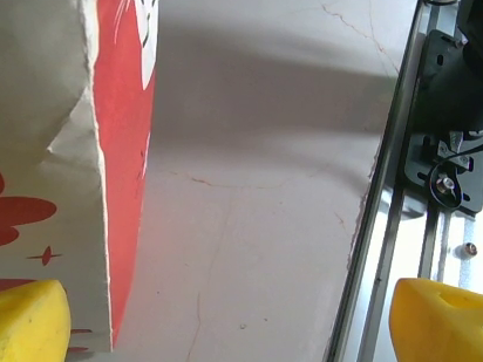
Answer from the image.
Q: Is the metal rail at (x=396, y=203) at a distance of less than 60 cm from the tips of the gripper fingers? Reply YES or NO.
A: YES
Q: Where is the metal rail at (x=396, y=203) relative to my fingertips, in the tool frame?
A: right by 13.3 cm, down by 13.2 cm, forward by 22.9 cm
